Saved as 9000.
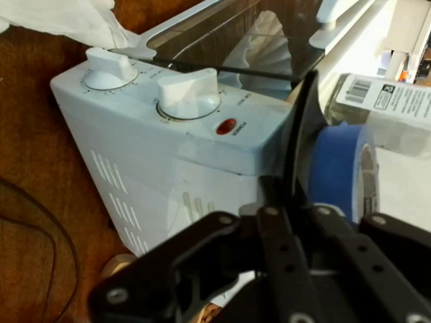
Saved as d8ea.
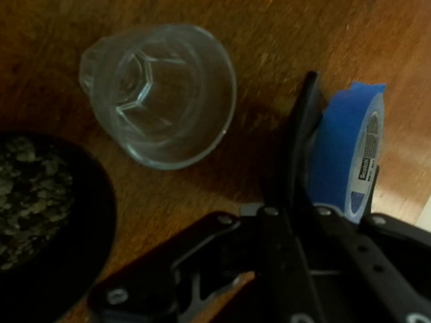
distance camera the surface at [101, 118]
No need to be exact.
Approximately 0.15 m

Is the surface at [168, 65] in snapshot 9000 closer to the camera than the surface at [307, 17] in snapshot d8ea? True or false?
False

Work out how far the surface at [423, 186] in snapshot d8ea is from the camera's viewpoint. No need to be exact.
Approximately 0.50 m

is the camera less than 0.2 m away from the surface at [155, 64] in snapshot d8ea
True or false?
True

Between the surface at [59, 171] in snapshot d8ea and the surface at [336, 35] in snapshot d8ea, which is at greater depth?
The surface at [336, 35] in snapshot d8ea

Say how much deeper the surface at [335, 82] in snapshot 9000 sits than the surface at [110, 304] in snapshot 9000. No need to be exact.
Approximately 0.18 m

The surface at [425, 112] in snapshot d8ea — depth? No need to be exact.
Approximately 0.40 m

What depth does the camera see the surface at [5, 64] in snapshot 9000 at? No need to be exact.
Approximately 0.24 m

